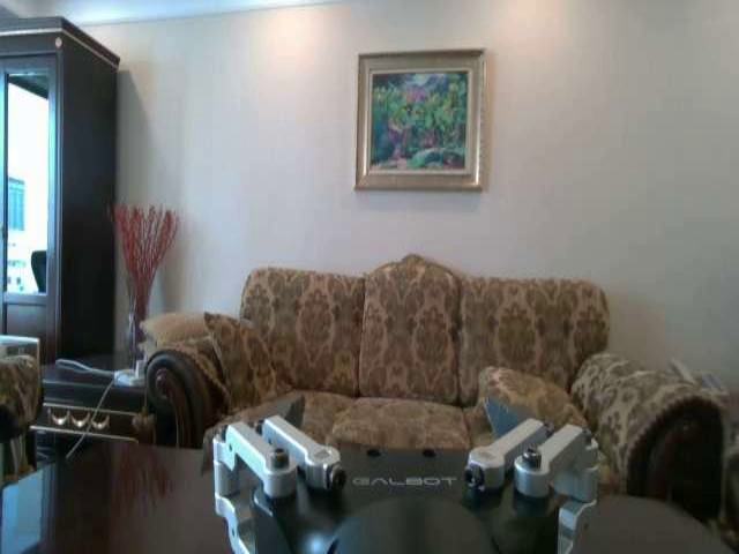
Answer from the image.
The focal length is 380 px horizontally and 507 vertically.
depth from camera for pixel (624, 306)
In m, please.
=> 2.125 metres
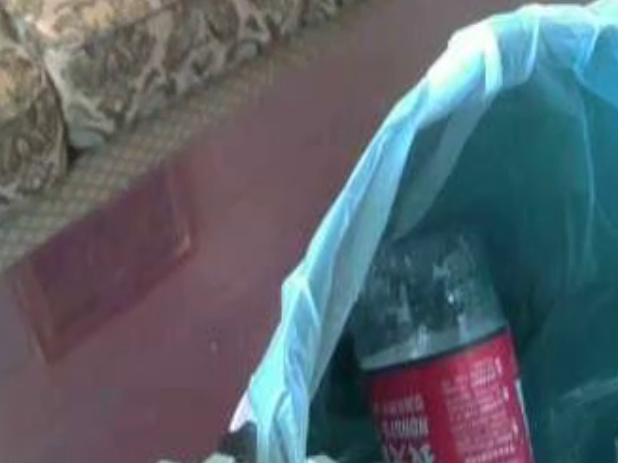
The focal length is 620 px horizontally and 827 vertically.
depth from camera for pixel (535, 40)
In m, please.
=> 0.245 metres
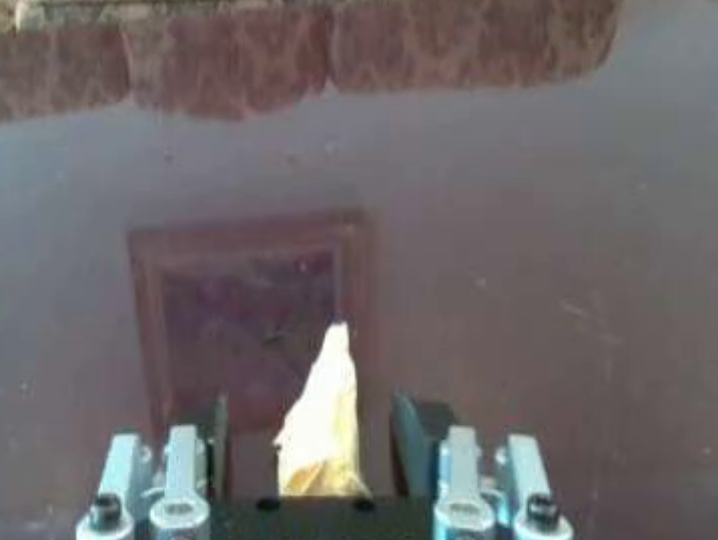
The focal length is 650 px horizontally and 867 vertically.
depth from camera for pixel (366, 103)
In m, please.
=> 0.452 metres
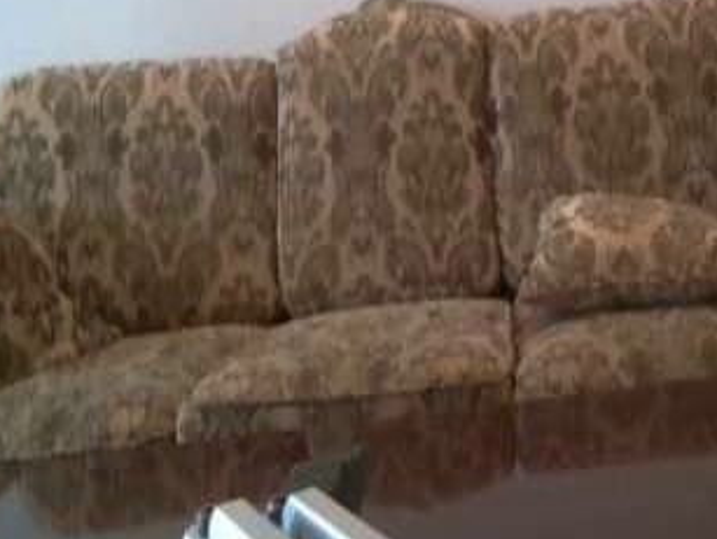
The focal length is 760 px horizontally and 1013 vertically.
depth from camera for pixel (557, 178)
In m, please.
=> 1.737 metres
